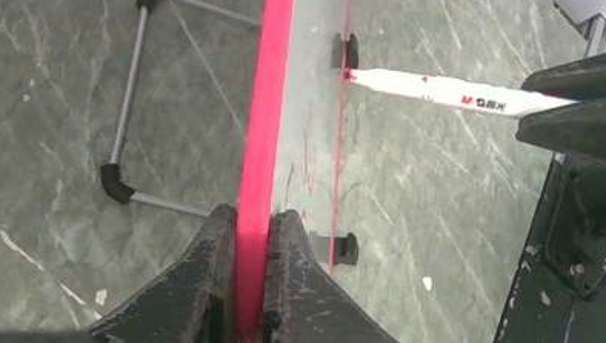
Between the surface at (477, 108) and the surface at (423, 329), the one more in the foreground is the surface at (477, 108).
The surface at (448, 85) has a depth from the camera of 0.225 meters.
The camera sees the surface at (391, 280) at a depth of 0.482 meters.
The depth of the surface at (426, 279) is 0.501 meters.
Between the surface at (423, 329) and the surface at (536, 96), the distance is 0.294 meters.
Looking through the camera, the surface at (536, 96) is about 0.224 meters away.
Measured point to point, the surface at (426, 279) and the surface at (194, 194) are 0.193 meters apart.
